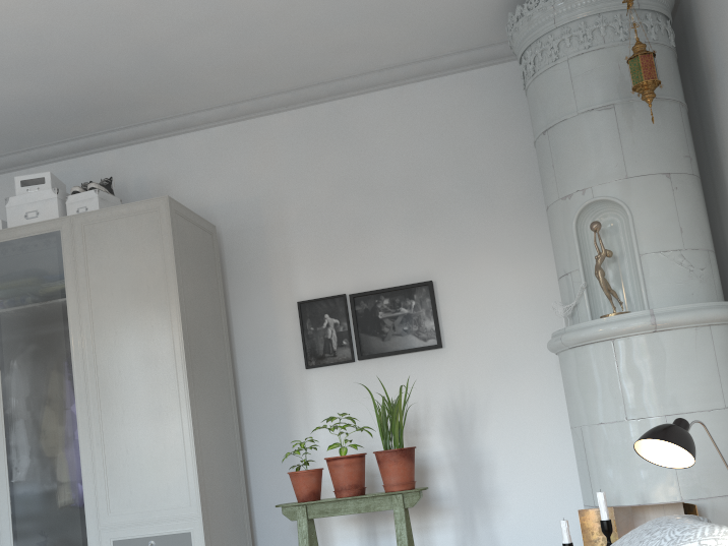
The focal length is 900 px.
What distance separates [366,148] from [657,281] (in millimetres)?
1680

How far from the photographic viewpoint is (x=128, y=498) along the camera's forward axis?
376 cm

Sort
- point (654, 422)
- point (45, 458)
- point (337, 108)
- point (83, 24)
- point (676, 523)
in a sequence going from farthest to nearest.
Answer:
point (45, 458) → point (337, 108) → point (83, 24) → point (654, 422) → point (676, 523)

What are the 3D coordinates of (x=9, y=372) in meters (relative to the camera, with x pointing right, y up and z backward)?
(-2.71, -0.76, -6.71)

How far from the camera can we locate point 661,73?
12.3 feet

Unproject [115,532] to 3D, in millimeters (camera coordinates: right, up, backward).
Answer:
(-1062, -1108, -3740)

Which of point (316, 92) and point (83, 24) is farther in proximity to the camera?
point (316, 92)

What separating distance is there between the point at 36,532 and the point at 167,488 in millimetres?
3118

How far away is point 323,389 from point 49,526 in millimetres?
3033

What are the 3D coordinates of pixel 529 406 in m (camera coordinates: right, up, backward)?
(0.77, -0.62, -4.24)

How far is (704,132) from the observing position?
410 cm

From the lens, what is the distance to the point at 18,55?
3.86 m

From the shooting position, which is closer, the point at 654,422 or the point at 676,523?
the point at 676,523

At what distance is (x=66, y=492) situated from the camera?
605 cm

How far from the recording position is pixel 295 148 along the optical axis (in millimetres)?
4685

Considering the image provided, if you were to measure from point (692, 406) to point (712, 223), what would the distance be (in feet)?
3.78

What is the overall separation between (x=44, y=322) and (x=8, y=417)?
79 cm

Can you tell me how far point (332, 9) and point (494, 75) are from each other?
1.01 metres

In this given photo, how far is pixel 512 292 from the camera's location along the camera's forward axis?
435 cm

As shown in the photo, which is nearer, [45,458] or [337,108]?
[337,108]

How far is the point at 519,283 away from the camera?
14.3 feet

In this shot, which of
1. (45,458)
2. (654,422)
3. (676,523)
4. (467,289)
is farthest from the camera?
(45,458)

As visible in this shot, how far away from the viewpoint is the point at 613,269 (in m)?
3.70
